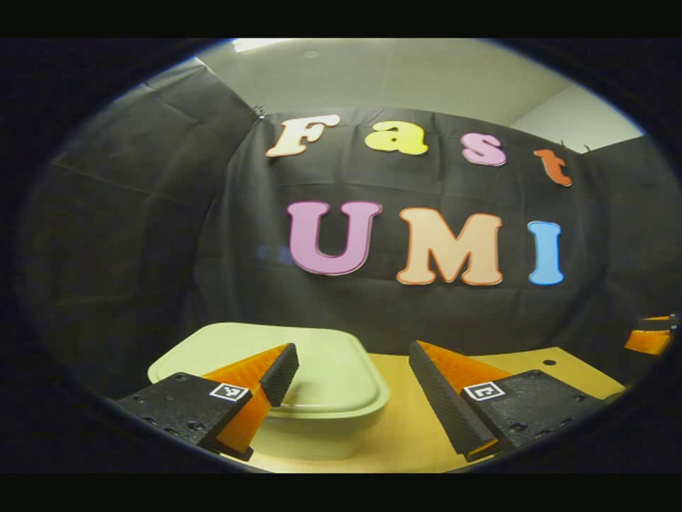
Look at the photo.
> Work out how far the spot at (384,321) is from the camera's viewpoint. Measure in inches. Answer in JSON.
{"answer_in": 26.5}
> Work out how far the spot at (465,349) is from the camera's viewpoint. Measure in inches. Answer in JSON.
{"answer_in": 23.3}
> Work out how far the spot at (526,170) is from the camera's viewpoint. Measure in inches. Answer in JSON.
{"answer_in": 21.7}
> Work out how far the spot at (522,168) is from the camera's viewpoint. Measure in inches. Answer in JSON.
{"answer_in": 21.9}
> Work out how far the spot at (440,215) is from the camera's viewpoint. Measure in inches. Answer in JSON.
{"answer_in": 24.8}
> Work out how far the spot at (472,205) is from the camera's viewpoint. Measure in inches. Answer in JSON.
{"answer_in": 23.7}
